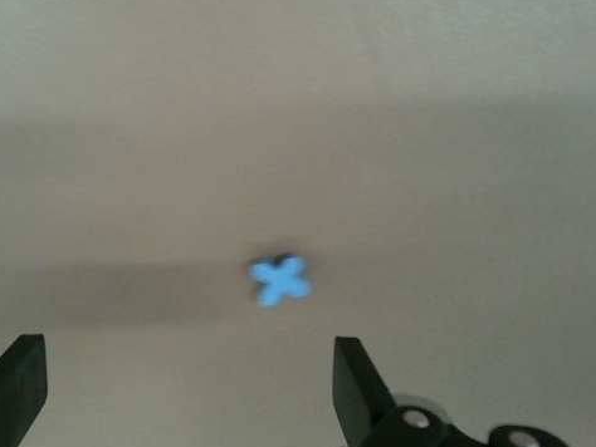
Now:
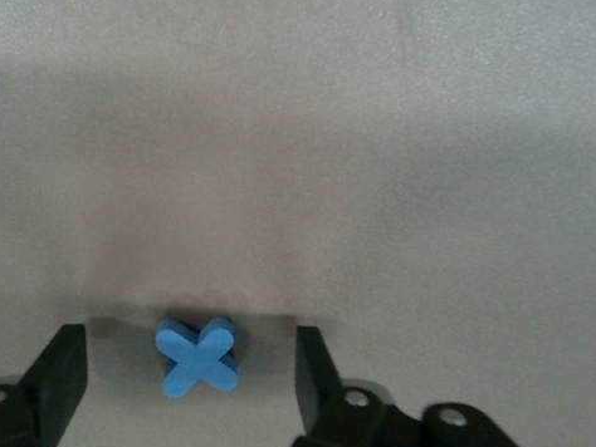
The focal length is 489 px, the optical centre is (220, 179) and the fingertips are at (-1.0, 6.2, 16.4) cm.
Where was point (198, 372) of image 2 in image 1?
[283, 287]
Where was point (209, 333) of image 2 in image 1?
[287, 261]
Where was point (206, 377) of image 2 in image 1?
[288, 290]
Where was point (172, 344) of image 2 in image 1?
[264, 272]
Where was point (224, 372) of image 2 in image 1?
[299, 284]
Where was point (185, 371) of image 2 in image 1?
[274, 287]
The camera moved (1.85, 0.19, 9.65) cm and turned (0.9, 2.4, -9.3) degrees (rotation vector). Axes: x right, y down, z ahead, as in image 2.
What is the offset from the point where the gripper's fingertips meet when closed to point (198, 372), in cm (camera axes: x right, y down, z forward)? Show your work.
Match in image 1: (283, 287)
Lens distortion: small
Without the rotation = (283, 287) rotated by (-0.9, -2.4, 9.3) degrees = (244, 302)
Shift in y = 302 - 372 = -70 px
Pixels from centre = 302 - 179 = 123 px
Depth = (focal length · move down - pixels from centre · move ahead) / shift = (489 · 0.19 - 123 · 9.65) / (-70) = (92.91 - 1186.95) / (-70) = -1094.04 / (-70) = 15.6 cm
Right of the camera = (x - centre x) · depth / focal length = (198 - 220) · 15.6 / 489 = -0.7 cm
Down from the camera = (y - centre y) · depth / focal length = (372 - 179) · 15.6 / 489 = 6.2 cm
From the fingertips = (right, down, depth) - fingertips = (-0.7, 6.2, 15.6) - (-1.0, 6.2, 16.4) = (0.3, 0.0, -0.8) cm
Is that point where the fingertips would close? yes
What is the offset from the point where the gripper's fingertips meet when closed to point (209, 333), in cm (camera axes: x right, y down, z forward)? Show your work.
Match in image 1: (287, 261)
Lens distortion: small
Without the rotation = (287, 261) rotated by (-0.9, -2.4, 9.3) degrees = (252, 277)
Shift in y = 277 - 333 = -56 px
Pixels from centre = 277 - 179 = 98 px
Depth = (focal length · move down - pixels from centre · move ahead) / shift = (489 · 0.19 - 98 · 9.65) / (-56) = (92.91 - 945.7) / (-56) = -852.79 / (-56) = 15.2 cm
Right of the camera = (x - centre x) · depth / focal length = (209 - 220) · 15.2 / 489 = -0.3 cm
Down from the camera = (y - centre y) · depth / focal length = (333 - 179) · 15.2 / 489 = 4.8 cm
From the fingertips = (right, down, depth) - fingertips = (-0.3, 4.8, 15.2) - (-1.0, 6.2, 16.4) = (0.7, -1.4, -1.2) cm
Is that point where the fingertips would close? maybe
